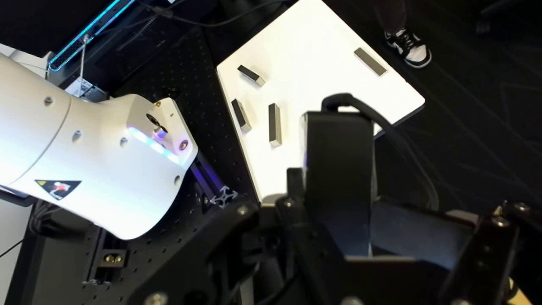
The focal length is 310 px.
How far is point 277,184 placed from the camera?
1.135ft

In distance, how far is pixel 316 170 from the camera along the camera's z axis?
148 mm

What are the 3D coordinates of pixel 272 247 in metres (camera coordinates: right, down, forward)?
(0.000, 0.037, 0.121)

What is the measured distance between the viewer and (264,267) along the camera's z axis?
1.023 feet

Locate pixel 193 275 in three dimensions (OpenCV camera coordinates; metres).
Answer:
(-0.022, 0.034, 0.087)

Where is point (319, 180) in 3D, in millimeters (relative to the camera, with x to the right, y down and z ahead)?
(22, 13, 148)

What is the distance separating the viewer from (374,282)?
0.087m

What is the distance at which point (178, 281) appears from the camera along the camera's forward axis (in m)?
0.085

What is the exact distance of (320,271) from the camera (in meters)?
0.081

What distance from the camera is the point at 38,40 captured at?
2.176 feet

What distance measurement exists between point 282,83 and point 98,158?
242 millimetres

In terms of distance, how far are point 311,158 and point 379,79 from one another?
24.0 cm

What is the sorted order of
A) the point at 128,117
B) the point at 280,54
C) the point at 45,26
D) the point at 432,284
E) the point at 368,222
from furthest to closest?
the point at 45,26 > the point at 280,54 > the point at 128,117 > the point at 368,222 > the point at 432,284

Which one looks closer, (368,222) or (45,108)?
(368,222)

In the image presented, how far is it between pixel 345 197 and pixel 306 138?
0.034 meters

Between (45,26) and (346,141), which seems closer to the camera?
(346,141)

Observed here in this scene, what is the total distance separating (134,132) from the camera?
13.07 inches

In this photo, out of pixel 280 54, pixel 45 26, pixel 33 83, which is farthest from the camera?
pixel 45 26

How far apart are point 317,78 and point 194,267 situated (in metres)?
0.341

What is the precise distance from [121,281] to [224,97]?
282mm

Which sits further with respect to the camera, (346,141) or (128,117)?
(128,117)

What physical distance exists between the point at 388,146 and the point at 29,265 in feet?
8.828

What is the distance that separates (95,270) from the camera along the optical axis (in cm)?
38.8
